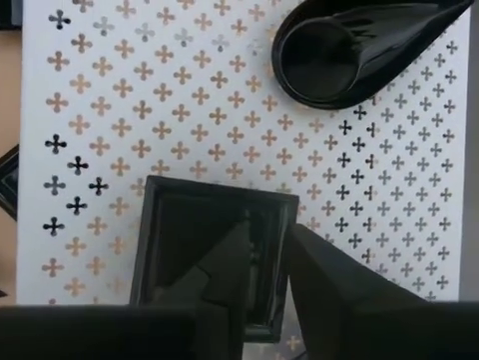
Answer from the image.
Prompt: What is the two-direction offset between the gripper axis and the square plate near 194,210?
A) left 3 cm; up 0 cm
B) right 3 cm; up 0 cm
Response: A

Prompt: 4 cm forward along the gripper axis — would that still leave it short of the square plate near 194,210?
A) Yes
B) No
Response: B

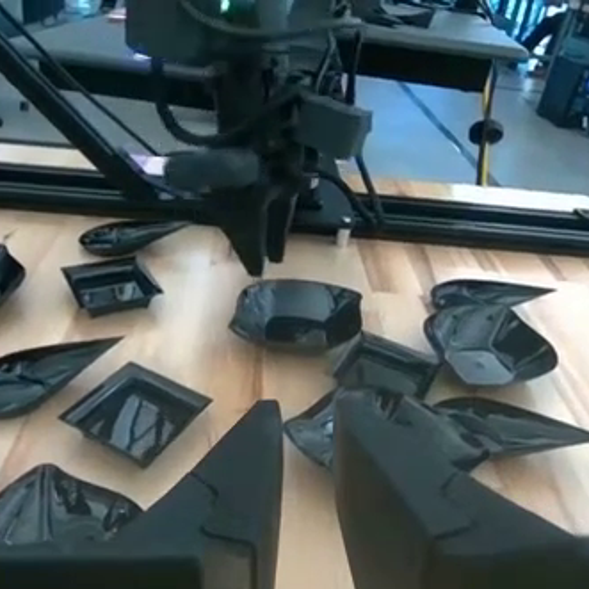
Prompt: 9 cm forward along the gripper axis — would that still leave it short of the glossy black teardrop plate near 22,379?
A) Yes
B) No
Response: A

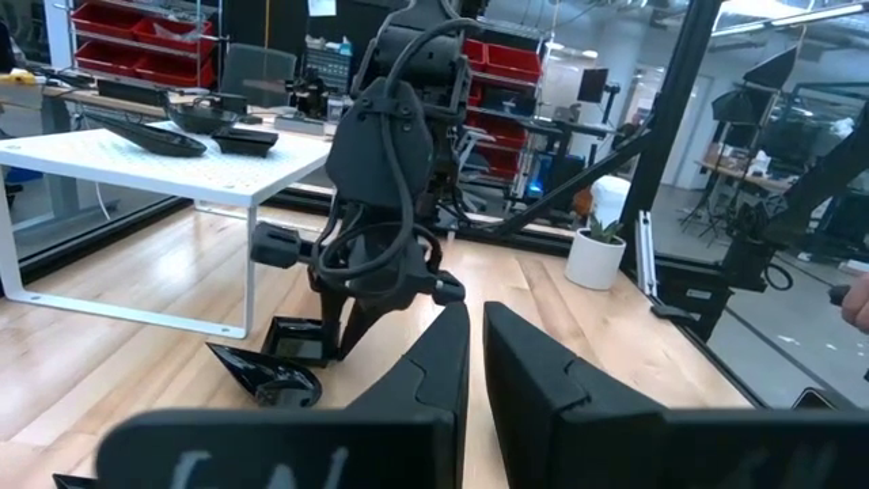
Prompt: 40 cm forward along the gripper axis — would that still leave it short of the black teardrop plate near 281,385?
A) No
B) Yes
Response: A

